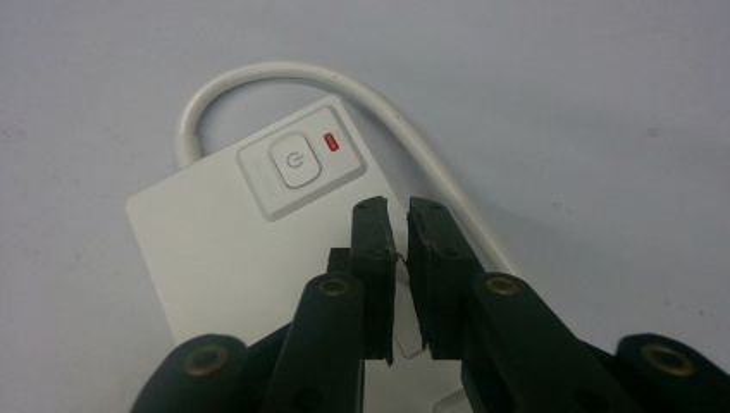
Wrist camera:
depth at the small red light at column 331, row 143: 13 centimetres.
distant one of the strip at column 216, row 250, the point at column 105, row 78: The point at column 105, row 78.
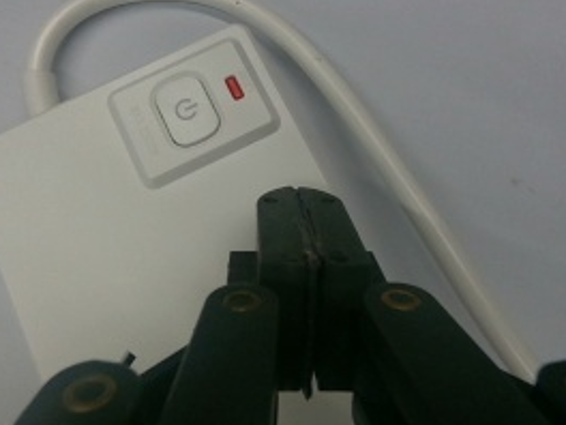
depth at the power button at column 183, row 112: 12 centimetres.
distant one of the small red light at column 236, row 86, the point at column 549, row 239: The point at column 549, row 239.
